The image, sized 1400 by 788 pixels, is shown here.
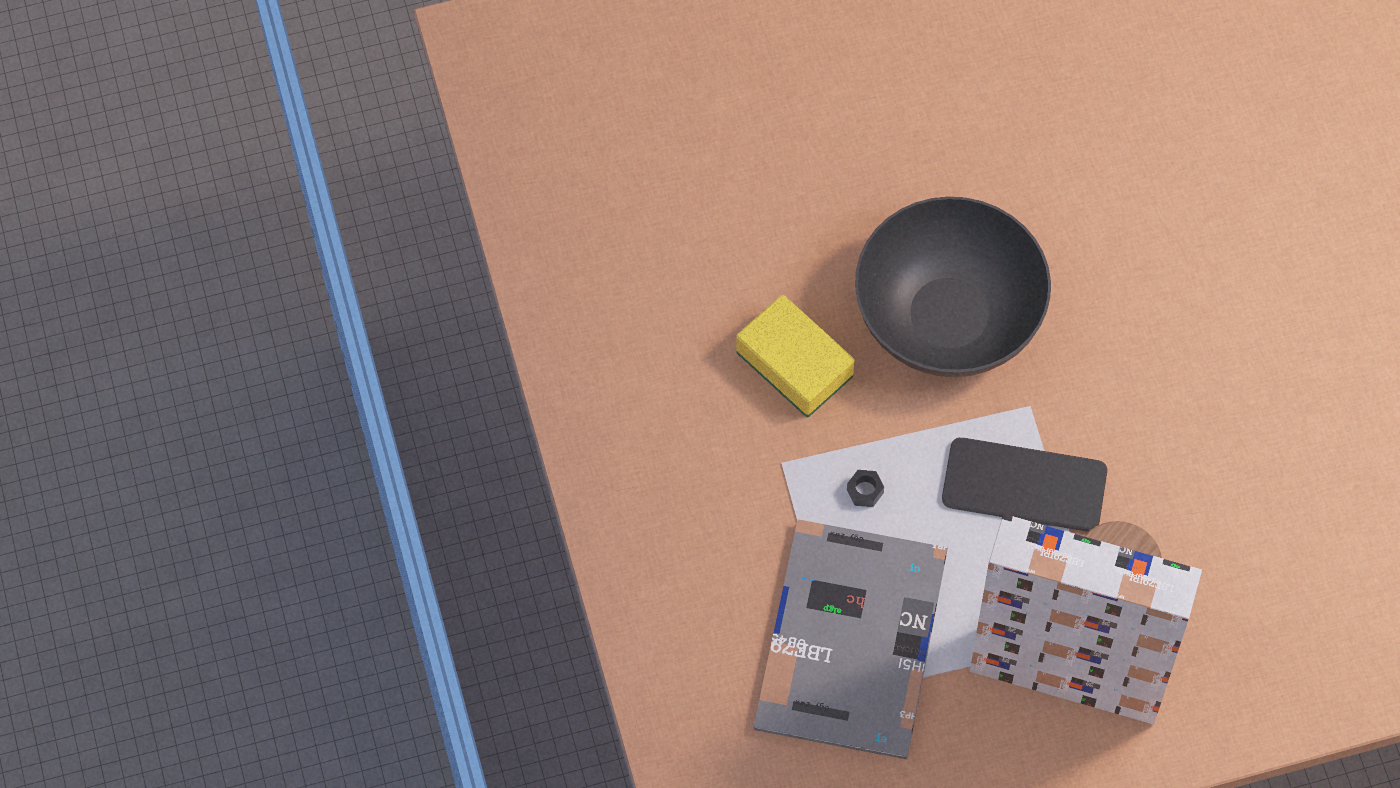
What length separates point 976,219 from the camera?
11.637 feet

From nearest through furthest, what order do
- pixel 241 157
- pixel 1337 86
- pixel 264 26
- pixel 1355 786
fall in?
1. pixel 264 26
2. pixel 1337 86
3. pixel 1355 786
4. pixel 241 157

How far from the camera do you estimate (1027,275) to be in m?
3.533

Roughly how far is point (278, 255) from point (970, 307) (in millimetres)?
1203

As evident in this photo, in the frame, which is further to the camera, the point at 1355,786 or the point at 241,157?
the point at 241,157

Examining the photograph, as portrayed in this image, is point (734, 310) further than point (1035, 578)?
Yes

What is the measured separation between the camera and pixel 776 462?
349.0 centimetres

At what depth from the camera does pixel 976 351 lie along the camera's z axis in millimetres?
3530

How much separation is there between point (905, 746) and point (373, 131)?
4.844 ft

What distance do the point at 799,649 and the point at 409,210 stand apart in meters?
1.261

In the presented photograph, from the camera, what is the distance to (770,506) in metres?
3.470

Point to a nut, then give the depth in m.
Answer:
(870, 479), 3.468 m

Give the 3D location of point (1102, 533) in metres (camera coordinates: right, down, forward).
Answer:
(0.379, 0.131, 3.295)

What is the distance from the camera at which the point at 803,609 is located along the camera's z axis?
11.195 feet

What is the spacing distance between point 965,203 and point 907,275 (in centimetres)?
9.6

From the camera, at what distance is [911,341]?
3535 mm

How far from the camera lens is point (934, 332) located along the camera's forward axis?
354.2 cm

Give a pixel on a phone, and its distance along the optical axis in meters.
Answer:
[1024,484], 3.466 meters

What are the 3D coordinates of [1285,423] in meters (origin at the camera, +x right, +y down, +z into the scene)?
(0.586, 0.030, 3.501)
